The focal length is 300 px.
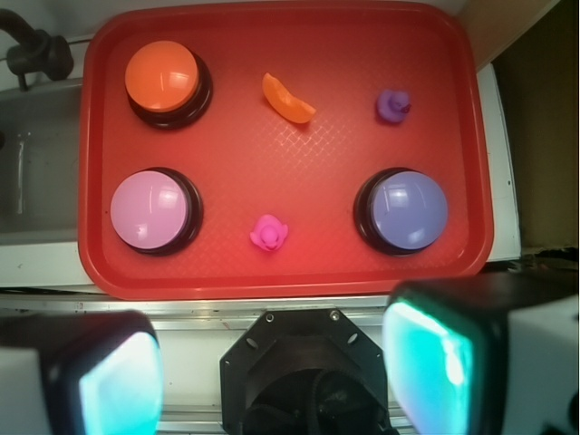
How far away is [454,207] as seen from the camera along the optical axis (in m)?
0.30

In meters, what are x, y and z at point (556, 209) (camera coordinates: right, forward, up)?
(0.280, 0.272, 0.012)

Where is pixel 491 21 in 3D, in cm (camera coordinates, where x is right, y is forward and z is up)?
(21.0, 26.1, 19.5)

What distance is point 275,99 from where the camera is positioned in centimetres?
28.8

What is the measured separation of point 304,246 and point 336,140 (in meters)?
0.11

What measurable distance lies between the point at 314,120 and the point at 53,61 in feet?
0.92

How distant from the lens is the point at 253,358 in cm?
26.9

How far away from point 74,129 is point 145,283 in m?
0.18

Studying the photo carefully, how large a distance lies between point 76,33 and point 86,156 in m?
0.15

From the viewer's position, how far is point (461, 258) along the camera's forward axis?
29.4cm

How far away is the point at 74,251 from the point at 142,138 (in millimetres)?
134

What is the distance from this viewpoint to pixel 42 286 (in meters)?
0.29

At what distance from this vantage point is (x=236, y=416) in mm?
266

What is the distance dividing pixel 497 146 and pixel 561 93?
7.7 centimetres

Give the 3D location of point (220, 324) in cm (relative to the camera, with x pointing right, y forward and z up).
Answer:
(-5.2, 28.4, -9.9)

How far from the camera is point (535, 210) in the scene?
0.29m

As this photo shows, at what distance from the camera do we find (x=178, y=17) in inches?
11.83

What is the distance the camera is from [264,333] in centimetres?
27.3
